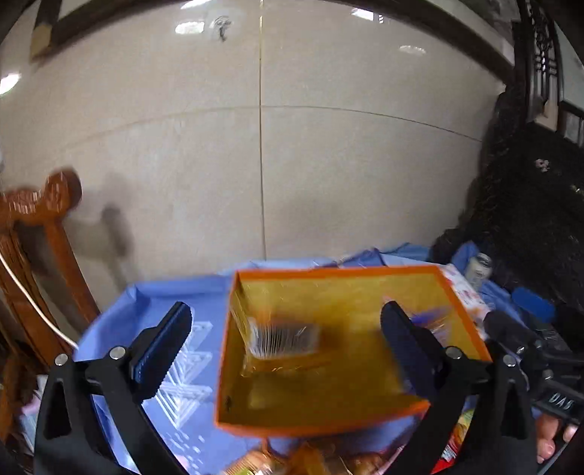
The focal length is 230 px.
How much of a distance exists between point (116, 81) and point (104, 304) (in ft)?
1.731

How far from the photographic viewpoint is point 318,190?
1.308ft

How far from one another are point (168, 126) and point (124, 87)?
10.8 cm

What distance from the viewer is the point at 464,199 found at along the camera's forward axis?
48.1 centimetres

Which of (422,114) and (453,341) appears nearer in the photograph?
(453,341)

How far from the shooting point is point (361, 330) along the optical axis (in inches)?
14.45

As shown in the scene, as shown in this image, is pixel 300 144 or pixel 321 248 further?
pixel 321 248

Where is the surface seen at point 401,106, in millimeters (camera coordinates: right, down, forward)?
(195, -233, 331)

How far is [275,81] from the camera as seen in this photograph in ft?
0.927

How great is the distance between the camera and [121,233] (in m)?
0.362

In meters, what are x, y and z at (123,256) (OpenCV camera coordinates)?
(-0.353, 0.040, 0.390)

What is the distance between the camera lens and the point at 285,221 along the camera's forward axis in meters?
0.423

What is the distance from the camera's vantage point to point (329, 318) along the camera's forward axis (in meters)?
0.385

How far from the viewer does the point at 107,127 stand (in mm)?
253

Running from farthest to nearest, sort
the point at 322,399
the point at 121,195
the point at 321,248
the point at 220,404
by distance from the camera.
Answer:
1. the point at 321,248
2. the point at 121,195
3. the point at 322,399
4. the point at 220,404

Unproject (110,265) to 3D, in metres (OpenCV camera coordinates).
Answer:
(-0.400, 0.062, 0.393)

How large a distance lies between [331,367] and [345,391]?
47mm

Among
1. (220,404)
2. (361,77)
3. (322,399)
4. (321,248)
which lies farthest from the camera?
(321,248)

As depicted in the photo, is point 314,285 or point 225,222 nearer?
point 314,285

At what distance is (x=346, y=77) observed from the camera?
0.962ft

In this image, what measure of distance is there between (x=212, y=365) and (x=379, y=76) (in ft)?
1.767

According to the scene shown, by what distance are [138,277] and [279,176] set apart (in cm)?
37.1

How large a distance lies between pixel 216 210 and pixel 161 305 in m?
0.216
